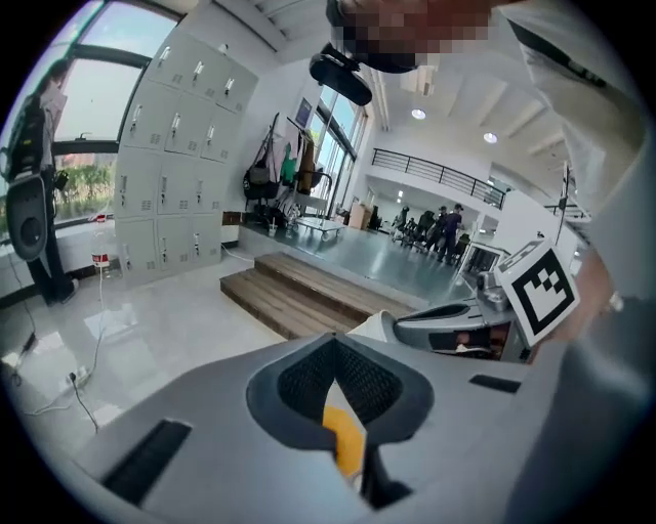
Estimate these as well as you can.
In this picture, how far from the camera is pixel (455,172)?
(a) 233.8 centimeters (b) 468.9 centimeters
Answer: b
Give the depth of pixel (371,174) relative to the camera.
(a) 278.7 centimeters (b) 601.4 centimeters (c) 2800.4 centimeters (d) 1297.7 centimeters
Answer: b
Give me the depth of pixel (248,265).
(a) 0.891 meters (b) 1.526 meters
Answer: b
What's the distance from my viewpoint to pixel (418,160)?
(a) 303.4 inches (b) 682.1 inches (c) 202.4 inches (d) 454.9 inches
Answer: c
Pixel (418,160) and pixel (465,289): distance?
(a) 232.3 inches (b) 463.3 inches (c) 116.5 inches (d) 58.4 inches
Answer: a
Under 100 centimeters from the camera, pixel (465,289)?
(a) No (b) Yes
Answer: a
